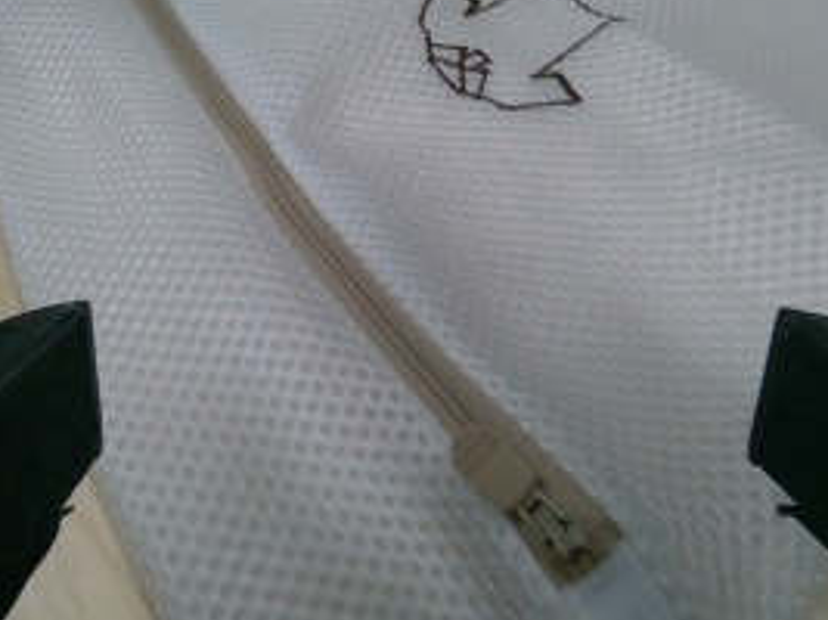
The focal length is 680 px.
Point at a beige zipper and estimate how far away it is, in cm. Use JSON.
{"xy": [562, 525], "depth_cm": 12.2}
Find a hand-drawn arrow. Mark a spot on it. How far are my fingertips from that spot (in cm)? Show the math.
Where the fingertips would meet: pixel (409, 312), depth ≈ 11.2 cm
Hand-drawn arrow: pixel (500, 44), depth ≈ 21.3 cm
Ahead = object depth - fingertip depth = 21.3 - 11.2 = 10.1 cm
Right of the fingertips ≈ 3.7 cm
Down from the fingertips ≈ -7.9 cm
Total distance = sqrt(ahead^2 + right^2 + down^2) = sqrt(10.1^2 + 3.7^2 + (-7.9)^2) = 13.3 cm
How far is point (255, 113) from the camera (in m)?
0.203
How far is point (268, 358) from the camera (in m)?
0.156
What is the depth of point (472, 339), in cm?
15.6
